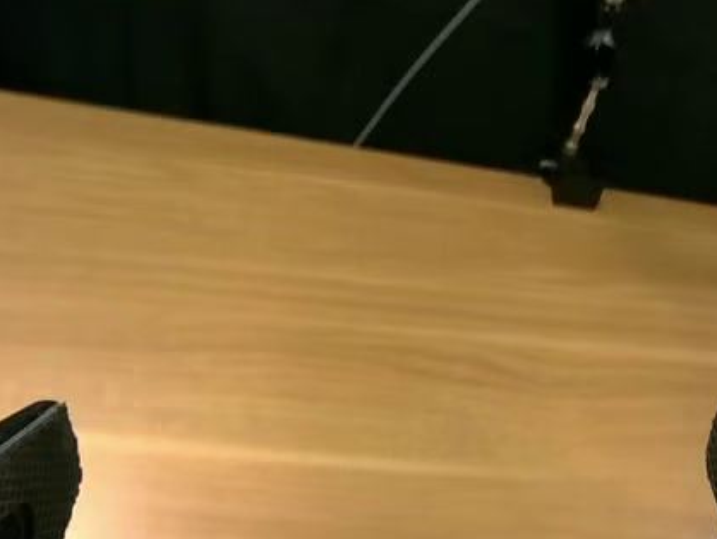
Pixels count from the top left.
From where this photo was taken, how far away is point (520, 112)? 76.8 cm.
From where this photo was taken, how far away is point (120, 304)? 43.7 cm.
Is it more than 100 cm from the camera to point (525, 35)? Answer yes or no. No.
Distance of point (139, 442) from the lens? 36.4 cm.
